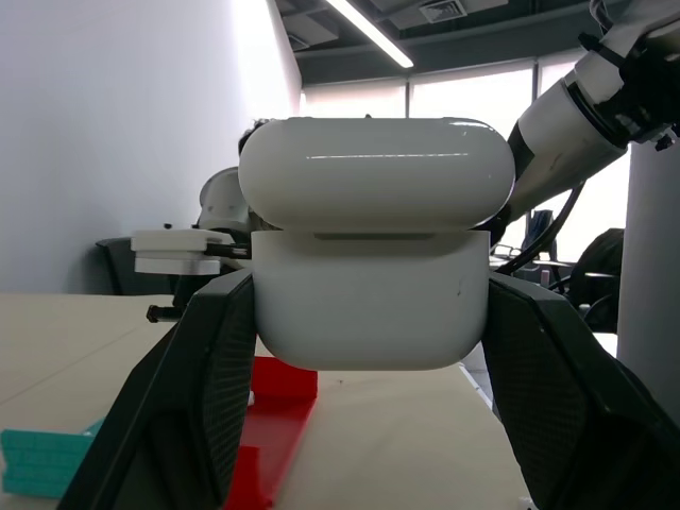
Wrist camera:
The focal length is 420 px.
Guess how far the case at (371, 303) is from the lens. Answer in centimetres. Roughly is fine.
9

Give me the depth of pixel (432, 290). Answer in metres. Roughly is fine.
0.08

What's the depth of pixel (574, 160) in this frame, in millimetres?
317

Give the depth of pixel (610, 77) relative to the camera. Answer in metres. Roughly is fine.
0.28

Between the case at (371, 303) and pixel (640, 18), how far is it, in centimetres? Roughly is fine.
31

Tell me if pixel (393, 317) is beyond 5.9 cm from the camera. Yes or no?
yes

